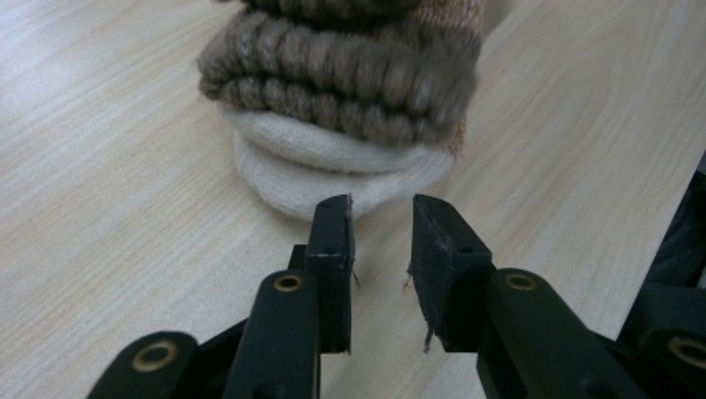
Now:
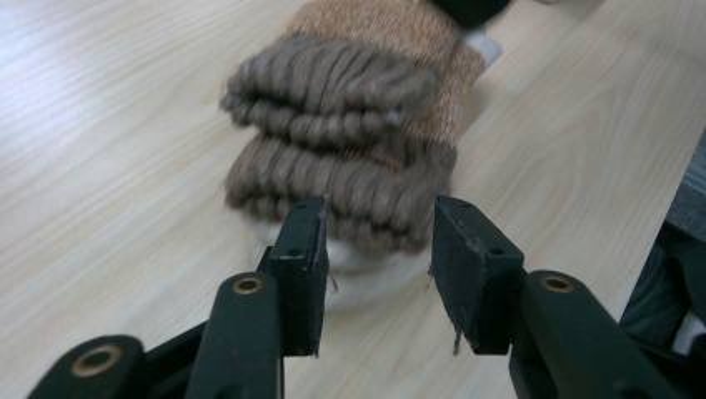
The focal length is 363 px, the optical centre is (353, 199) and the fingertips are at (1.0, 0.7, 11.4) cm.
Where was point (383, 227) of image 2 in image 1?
[397, 109]
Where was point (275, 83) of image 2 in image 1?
out of view
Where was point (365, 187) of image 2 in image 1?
[375, 60]
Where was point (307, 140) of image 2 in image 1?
[301, 7]
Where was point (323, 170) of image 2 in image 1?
[322, 42]
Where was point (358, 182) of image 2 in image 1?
[366, 54]
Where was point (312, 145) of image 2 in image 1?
[307, 14]
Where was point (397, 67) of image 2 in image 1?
out of view
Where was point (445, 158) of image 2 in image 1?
[468, 46]
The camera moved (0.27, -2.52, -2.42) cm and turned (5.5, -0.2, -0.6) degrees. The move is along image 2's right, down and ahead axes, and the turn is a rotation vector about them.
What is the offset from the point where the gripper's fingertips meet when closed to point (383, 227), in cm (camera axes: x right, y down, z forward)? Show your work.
Match in image 1: (397, 109)
Lens distortion: small
Corrected for the turn = (397, 109) rotated by (-5.5, 0.2, 0.6) degrees = (398, 146)
Parallax in y = 146 - 227 = -81 px
Pixels from centre = 146 - 199 = -53 px
Depth = (focal length * move down - pixels from centre * move ahead) / parallax = (363 * (-2.52) - (-53) * (-2.42)) / (-81) = (-914.76 - 128.26) / (-81) = -1043.02 / (-81) = 12.9 cm
Right of the camera = (x - centre x) * depth / focal length = (383 - 353) * 12.9 / 363 = 1.1 cm
Down from the camera = (y - centre y) * depth / focal length = (227 - 199) * 12.9 / 363 = 1.0 cm
From the fingertips = (right, down, depth) - fingertips = (1.1, 1.0, 12.9) - (1.0, 0.7, 11.4) = (0.1, 0.3, 1.5) cm
Would the fingertips close on that exact spot? maybe
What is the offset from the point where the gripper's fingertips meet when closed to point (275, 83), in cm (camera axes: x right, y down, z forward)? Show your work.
Match in image 1: out of view, so can't triangulate
Estimated depth ~ 13.6 cm
Right of the camera = (x - centre x) * depth / focal length = (275 - 353) * 13.6 / 363 = -2.9 cm
Down from the camera = (y - centre y) * depth / focal length = (83 - 199) * 13.6 / 363 = -4.3 cm
From the fingertips = (right, down, depth) - fingertips = (-2.9, -4.3, 13.6) - (1.0, 0.7, 11.4) = (-3.9, -5.0, 2.2) cm
Would the fingertips close on that exact spot? no
